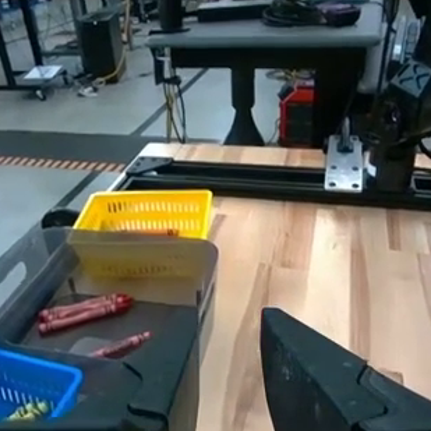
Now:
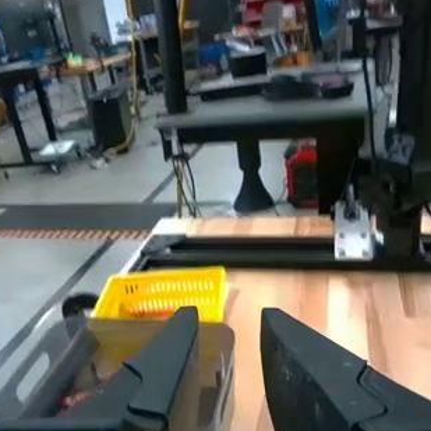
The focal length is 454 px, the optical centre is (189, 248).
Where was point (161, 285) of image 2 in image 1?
[145, 205]
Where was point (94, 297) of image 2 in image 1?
[75, 214]
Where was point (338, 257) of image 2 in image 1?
[328, 187]
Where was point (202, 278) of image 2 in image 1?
[188, 200]
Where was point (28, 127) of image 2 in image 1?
[13, 49]
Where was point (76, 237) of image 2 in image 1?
[60, 167]
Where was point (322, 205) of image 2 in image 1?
[315, 140]
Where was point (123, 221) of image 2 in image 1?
[110, 153]
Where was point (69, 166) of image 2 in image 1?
[55, 93]
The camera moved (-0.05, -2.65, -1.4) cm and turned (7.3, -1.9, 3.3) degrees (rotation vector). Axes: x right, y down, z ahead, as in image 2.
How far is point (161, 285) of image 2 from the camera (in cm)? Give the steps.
Match in image 1: (145, 205)
Lens distortion: small
With the camera's turn undone = (145, 205) rotated by (-7.3, 1.9, -3.3) degrees = (160, 265)
Parallax in y = 265 − 285 = -20 px
Pixels from centre = 265 − 248 = 17 px
Depth = (focal length × move down − pixels from centre × move ahead) ÷ parallax = (454 × (-2.65) − 17 × (-1.4)) ÷ (-20) = (-1203.1 − (-23.8)) ÷ (-20) = -1179.3 ÷ (-20) = 59.0 cm
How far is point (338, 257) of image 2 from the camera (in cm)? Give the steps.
Match in image 1: (328, 187)
Lens distortion: small
With the camera's turn undone = (328, 187) rotated by (-7.3, 1.9, -3.3) degrees = (341, 237)
Parallax in y = 237 − 257 = -20 px
Pixels from centre = 237 − 248 = -11 px
Depth = (focal length × move down − pixels from centre × move ahead) ÷ parallax = (454 × (-2.65) − (-11) × (-1.4)) ÷ (-20) = (-1203.1 − 15.4) ÷ (-20) = -1218.5 ÷ (-20) = 60.9 cm
